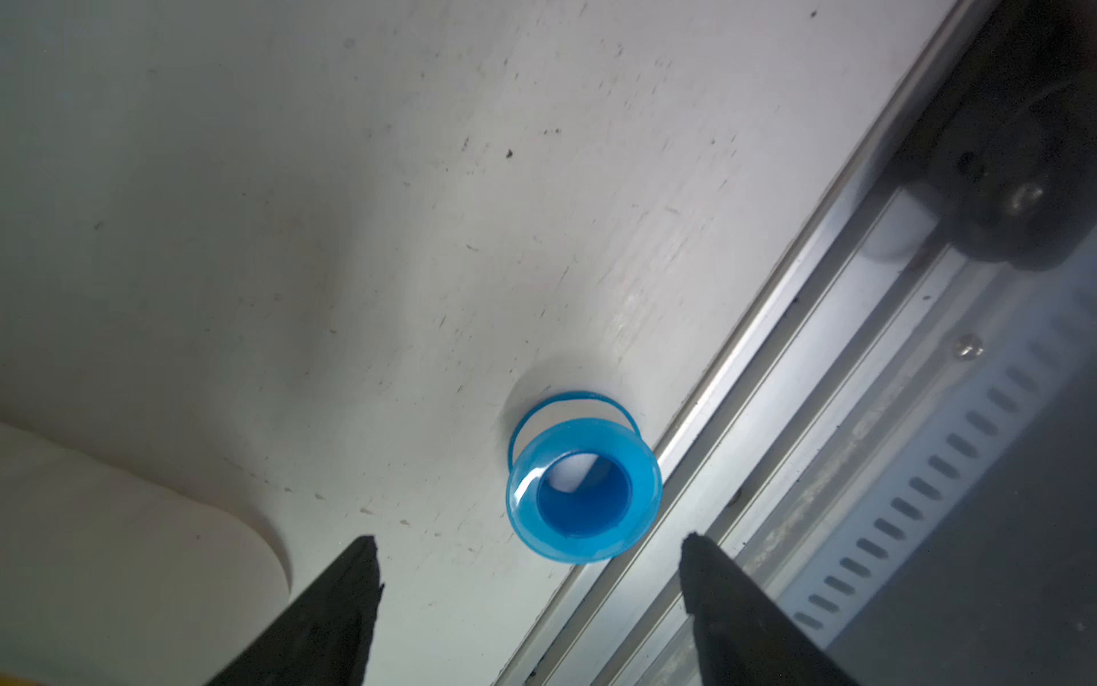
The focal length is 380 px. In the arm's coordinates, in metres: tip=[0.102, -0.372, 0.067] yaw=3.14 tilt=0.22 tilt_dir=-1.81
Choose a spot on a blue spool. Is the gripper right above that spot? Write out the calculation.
Blue spool: pixel (580, 520)
Spot straight below the gripper: (538, 474)
Gap right in the image: about 0.015 m
Gap up in the image: about -0.022 m
Image right, in the arm's axes = (cos(yaw), sin(yaw)) = (cos(3.14), sin(3.14)) = (-1.000, 0.002)
Image up, in the arm's axes = (-sin(yaw), cos(yaw)) = (-0.002, -1.000)
Move = gap right * image right + gap up * image up = 0.015 * (-1.000, 0.002) + (-0.022) * (-0.002, -1.000) = (-0.015, 0.022) m
Target = tip + move = (0.102, -0.372) + (-0.015, 0.022) = (0.087, -0.350) m
Length of the move = sqrt((-0.015)^2 + 0.022^2) = 0.027 m
Lined up (within 0.02 m)? 0.027 >= 0.02, so no
